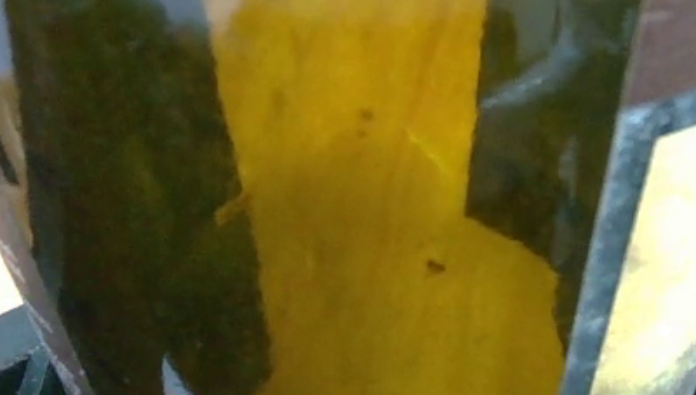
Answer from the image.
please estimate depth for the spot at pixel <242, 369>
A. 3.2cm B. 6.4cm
B. 6.4cm
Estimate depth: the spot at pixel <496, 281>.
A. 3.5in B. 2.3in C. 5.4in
B. 2.3in
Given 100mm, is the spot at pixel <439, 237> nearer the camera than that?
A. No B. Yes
B. Yes
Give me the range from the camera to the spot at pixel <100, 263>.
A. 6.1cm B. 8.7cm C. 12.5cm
A. 6.1cm
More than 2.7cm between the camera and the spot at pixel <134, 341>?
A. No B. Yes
B. Yes
